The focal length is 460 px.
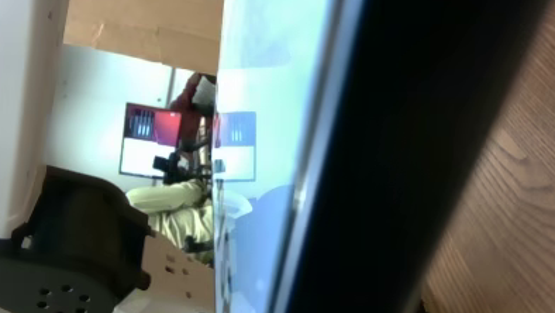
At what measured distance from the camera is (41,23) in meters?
0.203

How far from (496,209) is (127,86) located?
367.4cm

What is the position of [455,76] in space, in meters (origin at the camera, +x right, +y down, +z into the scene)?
(0.011, -0.005, 0.031)

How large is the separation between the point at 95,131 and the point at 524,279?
391.2 cm

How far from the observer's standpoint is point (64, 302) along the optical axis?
275 millimetres

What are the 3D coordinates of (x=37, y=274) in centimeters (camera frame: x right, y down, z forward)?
(-14.4, 7.0, 25.9)

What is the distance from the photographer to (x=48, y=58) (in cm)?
22.1

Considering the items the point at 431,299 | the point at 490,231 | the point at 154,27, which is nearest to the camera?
the point at 490,231

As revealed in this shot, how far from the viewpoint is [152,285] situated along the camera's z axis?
0.309m

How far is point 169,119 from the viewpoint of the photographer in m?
3.492

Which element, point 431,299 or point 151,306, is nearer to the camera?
point 151,306

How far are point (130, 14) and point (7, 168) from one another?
25.00 inches

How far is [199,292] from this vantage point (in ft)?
1.112

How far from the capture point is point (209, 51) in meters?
0.846

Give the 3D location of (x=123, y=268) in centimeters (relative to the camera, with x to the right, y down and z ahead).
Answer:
(-10.2, 7.4, 29.1)

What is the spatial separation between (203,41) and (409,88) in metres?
0.844

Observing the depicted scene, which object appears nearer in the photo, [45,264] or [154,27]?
[45,264]

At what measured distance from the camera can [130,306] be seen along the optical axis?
30.8 cm

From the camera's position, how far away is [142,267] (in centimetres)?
30.9

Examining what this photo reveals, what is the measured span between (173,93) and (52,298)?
12.013ft

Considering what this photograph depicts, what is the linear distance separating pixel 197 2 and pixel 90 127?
3388 mm

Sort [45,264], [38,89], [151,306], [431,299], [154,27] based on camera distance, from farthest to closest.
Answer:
[154,27] > [431,299] > [151,306] > [45,264] > [38,89]

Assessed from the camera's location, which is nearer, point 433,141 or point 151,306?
point 433,141
